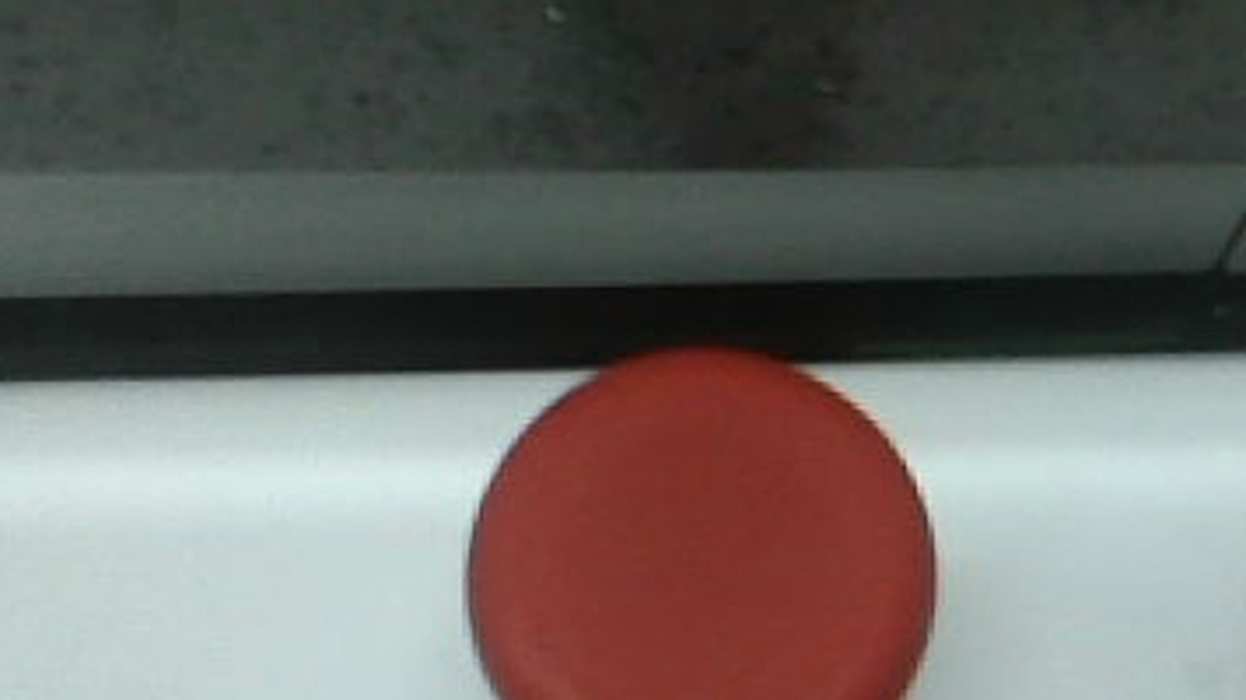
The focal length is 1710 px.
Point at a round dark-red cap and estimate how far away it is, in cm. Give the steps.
Position in the image: (701, 540)
Endpoints: (470, 581), (932, 581)
Apparent size = 932 - 470 = 462 px
Physical size ≈ 3.7 cm
Depth = focal length × physical size / apparent size = 1710 × 3.7 / 462 = 13.7 cm
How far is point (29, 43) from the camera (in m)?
0.15
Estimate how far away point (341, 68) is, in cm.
15.5
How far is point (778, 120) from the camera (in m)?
0.17
